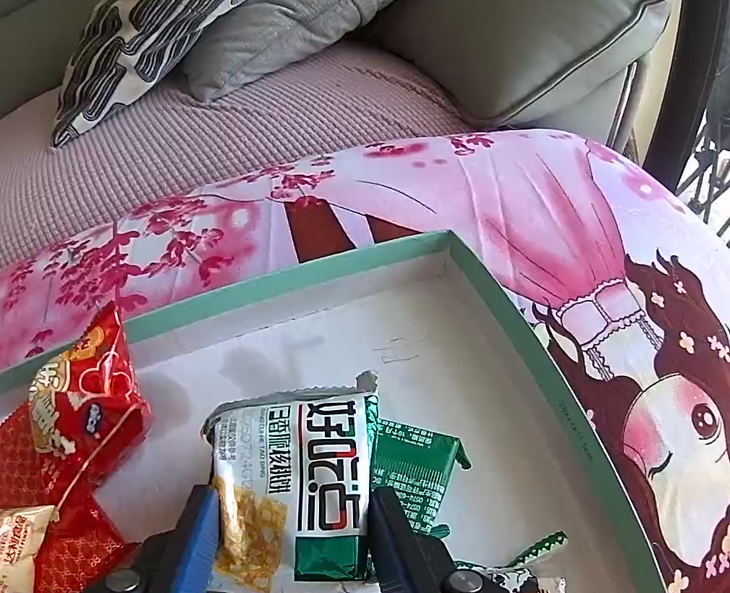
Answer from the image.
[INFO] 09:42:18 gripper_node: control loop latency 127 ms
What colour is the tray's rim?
The tray's rim is a soft green.

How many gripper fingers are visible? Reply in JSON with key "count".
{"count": 2}

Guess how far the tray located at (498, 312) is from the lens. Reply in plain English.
Looking through the camera, the tray located at (498, 312) is about 7.7 inches away.

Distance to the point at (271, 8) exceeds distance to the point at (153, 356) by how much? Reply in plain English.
The extra depth of the point at (271, 8) over the point at (153, 356) is 6.5 inches.

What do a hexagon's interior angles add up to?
The interior angles of a hexagon add up to 720 degrees.

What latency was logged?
127 ms

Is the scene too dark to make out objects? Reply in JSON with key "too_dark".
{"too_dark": false}

